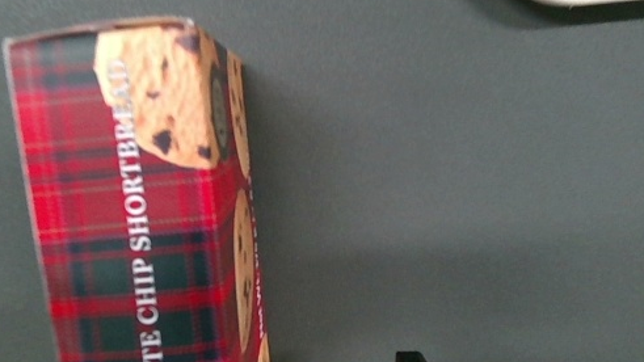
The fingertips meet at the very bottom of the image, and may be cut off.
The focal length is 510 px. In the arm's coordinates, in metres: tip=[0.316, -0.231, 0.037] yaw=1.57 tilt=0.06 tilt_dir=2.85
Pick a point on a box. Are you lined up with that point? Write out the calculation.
Box: pixel (152, 265)
Going straight down, the gripper lands at: (244, 354)
Gap right in the picture ~ -0.015 m
Gap up in the picture ~ 0.044 m
Picture right, in the arm's axes = (cos(yaw), sin(yaw)) = (cos(1.57), sin(1.57)) = (0.001, 1.000)
Picture up, in the arm's axes = (-sin(yaw), cos(yaw)) = (-1.000, 0.001)
Move = gap right * picture right + gap up * picture up = -0.015 * (0.001, 1.000) + 0.044 * (-1.000, 0.001) = (-0.044, -0.015) m
Goal = tip + move = (0.316, -0.231) + (-0.044, -0.015) = (0.272, -0.246) m
Length of the move = sqrt((-0.044)**2 + (-0.015)**2) = 0.046 m
Lined up (within 0.02 m)? 0.046 >= 0.02, so no
